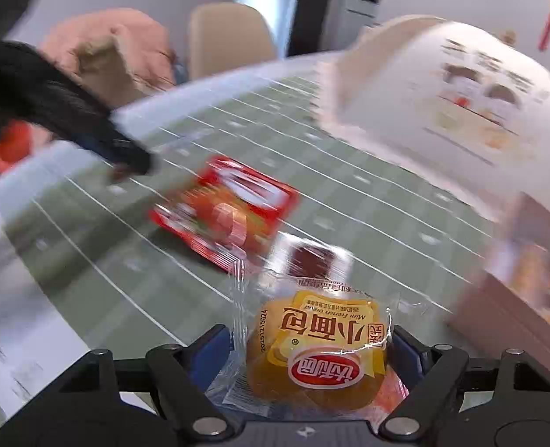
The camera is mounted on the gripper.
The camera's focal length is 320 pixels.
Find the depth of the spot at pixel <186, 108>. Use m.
0.479 metres
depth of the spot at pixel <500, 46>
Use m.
0.391 metres
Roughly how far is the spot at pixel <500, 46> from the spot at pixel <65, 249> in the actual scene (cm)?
65.9 centimetres
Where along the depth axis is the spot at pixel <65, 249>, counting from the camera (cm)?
25.1 centimetres
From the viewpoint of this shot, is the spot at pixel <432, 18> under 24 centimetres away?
Nope
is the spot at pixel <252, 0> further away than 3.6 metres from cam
Nope
